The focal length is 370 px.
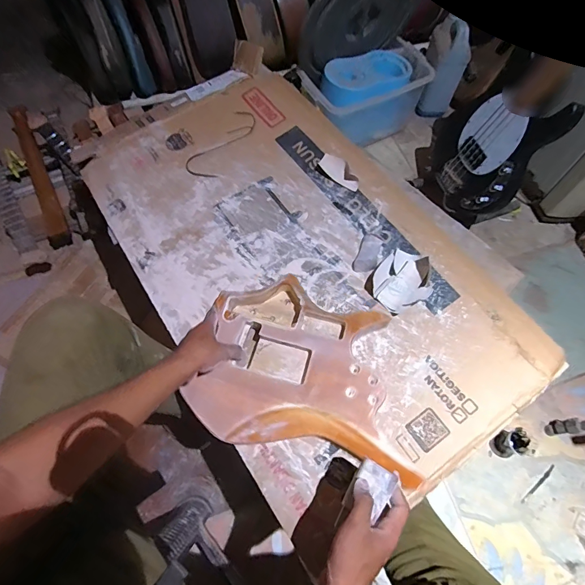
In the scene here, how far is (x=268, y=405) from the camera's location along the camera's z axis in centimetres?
56.8

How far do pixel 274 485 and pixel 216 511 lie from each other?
439 millimetres

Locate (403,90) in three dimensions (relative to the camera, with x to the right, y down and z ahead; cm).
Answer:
(37.2, -67.6, 125.3)

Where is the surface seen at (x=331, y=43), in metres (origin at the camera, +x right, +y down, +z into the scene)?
(0.124, -0.787, 1.184)

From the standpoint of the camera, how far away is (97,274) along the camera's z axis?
3.675ft

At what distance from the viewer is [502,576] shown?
875mm

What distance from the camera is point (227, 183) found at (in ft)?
2.591

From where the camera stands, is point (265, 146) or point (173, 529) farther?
point (265, 146)

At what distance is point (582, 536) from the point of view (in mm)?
901

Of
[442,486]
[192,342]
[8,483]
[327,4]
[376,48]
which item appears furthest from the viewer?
[376,48]

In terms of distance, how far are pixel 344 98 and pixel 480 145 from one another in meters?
0.449

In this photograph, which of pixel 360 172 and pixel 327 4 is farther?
pixel 327 4

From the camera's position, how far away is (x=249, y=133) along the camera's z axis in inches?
32.73

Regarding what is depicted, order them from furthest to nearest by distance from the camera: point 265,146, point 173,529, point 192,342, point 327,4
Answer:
point 327,4
point 265,146
point 173,529
point 192,342

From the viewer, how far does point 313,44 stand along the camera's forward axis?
1.151 m

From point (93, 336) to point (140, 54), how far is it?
1.162 m

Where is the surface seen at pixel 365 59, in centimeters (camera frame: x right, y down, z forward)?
(24.3, -78.0, 125.3)

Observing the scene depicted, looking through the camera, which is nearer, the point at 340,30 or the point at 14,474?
the point at 14,474

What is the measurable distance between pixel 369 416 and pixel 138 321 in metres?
0.781

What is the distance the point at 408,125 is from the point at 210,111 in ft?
2.944

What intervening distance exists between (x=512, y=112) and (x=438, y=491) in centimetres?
97.9

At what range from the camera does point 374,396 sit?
1.871 feet

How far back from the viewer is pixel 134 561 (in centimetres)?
40.6
